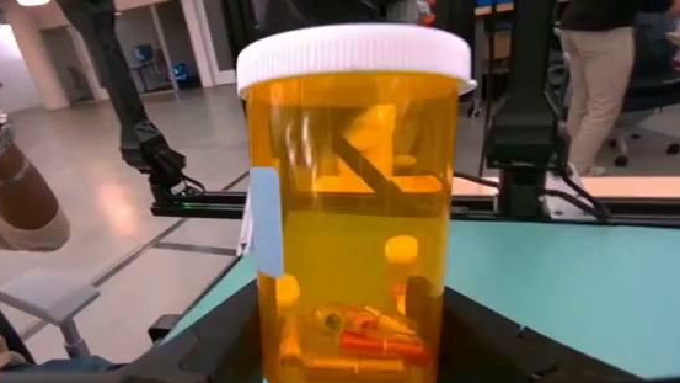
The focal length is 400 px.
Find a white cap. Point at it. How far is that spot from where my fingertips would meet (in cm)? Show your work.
Where the fingertips would meet: at (339, 291), depth ≈ 10.9 cm
White cap: at (341, 48), depth ≈ 6.5 cm
Ahead = object depth − fingertip depth = 6.5 − 10.9 = -4.4 cm
Right of the fingertips ≈ -0.4 cm
Down from the fingertips ≈ -4.7 cm
Distance = √(ahead² + right² + down²) = √((-4.4)² + (-0.4)² + (-4.7)²) = 6.5 cm
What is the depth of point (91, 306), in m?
2.09
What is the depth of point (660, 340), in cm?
33.2
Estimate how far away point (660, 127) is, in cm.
281.7
